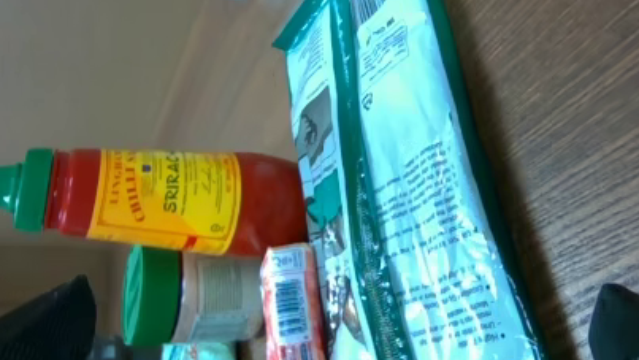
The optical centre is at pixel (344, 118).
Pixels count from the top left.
Taking the point where the gripper's fingers meet when closed as the origin, give the x, y, z location of the green-and-white package in cm along the camera axes, x right, y down, z forward.

3.2, 4.2, 8.9

